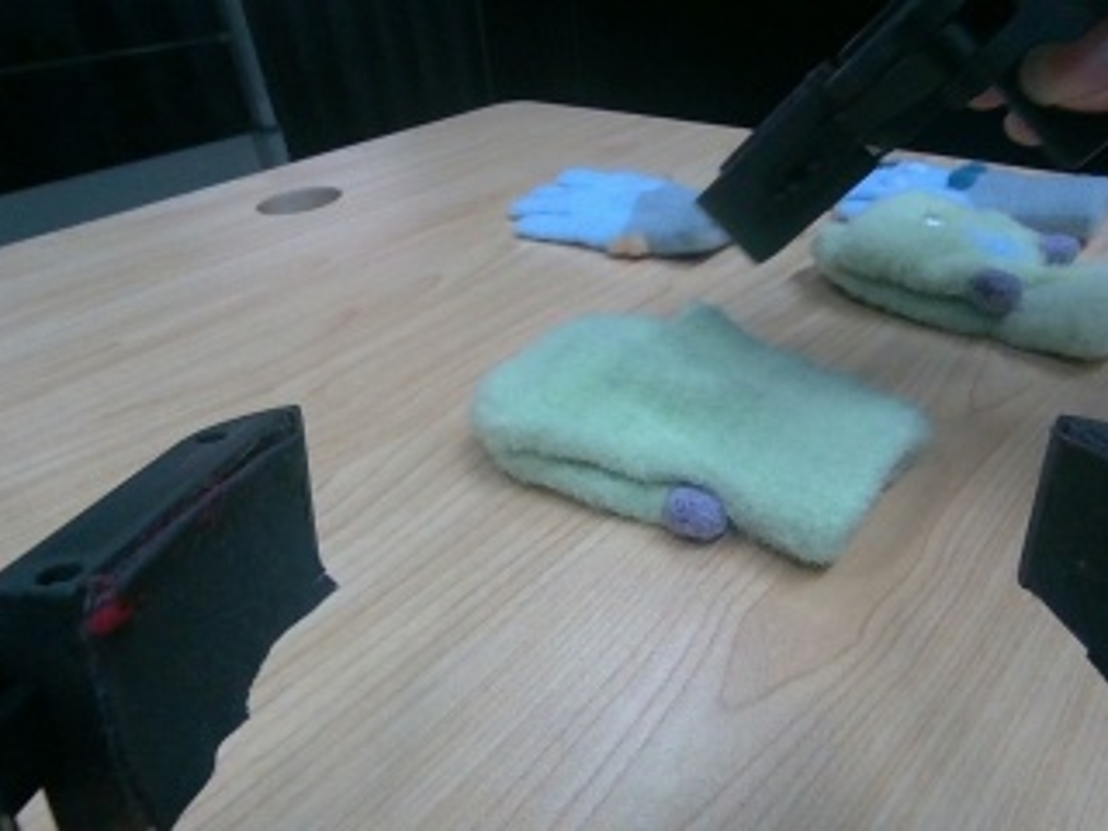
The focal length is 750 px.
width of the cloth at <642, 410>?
approx. 104 mm
